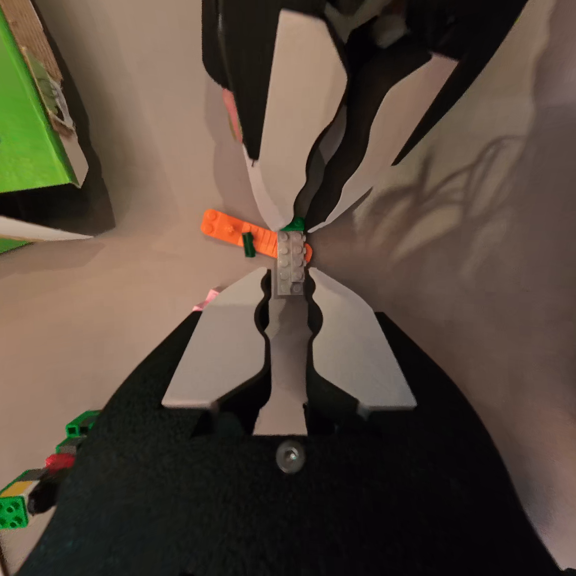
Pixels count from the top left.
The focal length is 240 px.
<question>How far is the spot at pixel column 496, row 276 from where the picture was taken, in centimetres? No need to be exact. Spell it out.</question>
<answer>seventeen centimetres</answer>
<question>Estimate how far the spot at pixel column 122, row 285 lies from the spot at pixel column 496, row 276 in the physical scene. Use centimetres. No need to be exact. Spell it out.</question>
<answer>twenty-six centimetres</answer>
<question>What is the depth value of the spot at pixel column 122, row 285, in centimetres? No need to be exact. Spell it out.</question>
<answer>sixteen centimetres</answer>
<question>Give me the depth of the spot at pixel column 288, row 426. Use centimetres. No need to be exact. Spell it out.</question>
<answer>eighteen centimetres</answer>
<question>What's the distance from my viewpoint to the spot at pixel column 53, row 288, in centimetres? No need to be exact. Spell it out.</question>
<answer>sixteen centimetres</answer>
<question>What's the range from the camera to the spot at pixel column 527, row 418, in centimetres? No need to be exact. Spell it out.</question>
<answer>eighteen centimetres</answer>
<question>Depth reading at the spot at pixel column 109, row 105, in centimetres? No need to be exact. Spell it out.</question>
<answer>fifteen centimetres</answer>
